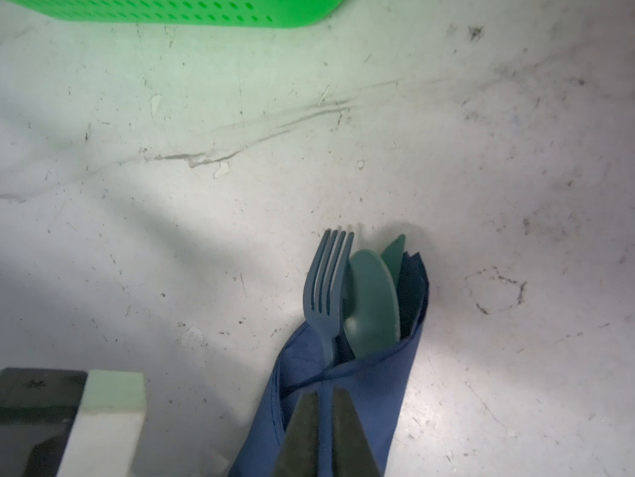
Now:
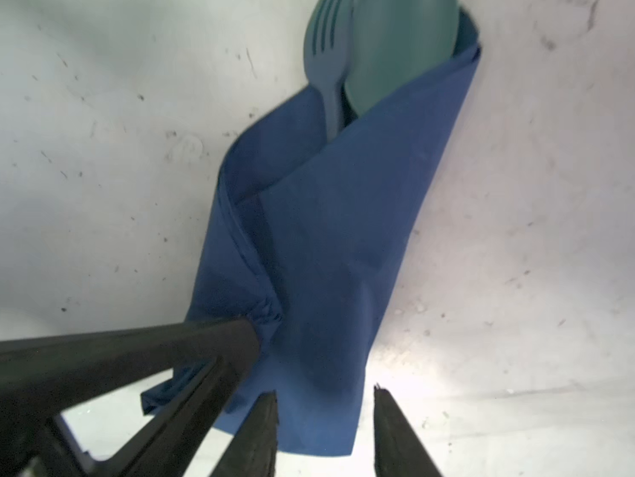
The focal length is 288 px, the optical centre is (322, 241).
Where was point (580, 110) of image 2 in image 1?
[511, 368]
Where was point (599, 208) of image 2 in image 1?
[530, 454]
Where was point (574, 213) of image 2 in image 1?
[506, 453]
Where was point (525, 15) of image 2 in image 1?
[462, 283]
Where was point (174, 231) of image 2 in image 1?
[177, 396]
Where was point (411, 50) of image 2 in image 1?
[358, 315]
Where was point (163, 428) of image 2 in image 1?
moved
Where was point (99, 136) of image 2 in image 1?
[132, 316]
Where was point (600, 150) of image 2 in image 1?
[530, 404]
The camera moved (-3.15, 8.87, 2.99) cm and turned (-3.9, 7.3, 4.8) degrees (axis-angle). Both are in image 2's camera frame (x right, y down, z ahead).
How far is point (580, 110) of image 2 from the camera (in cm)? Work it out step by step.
Match in image 1: (511, 368)
Lens distortion: small, but non-square pixels can throw off triangulation
Estimated depth ≈ 11.7 cm
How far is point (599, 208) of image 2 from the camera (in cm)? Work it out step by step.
Match in image 1: (530, 454)
Lens distortion: small, but non-square pixels can throw off triangulation
Estimated depth ≈ 12.1 cm
